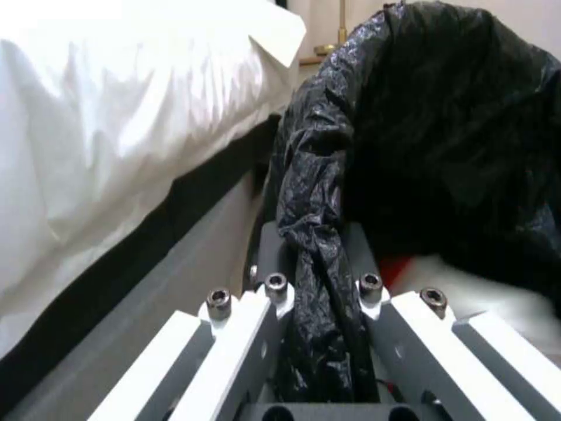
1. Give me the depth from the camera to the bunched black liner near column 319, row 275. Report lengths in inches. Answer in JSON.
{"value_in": 3.7}
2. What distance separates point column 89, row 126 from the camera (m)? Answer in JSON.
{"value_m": 0.336}
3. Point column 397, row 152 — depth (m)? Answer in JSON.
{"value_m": 0.177}
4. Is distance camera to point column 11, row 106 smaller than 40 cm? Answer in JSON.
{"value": true}
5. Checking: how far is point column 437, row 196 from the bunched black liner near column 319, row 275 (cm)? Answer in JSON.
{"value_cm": 14.1}
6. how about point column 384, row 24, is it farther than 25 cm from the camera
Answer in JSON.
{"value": false}
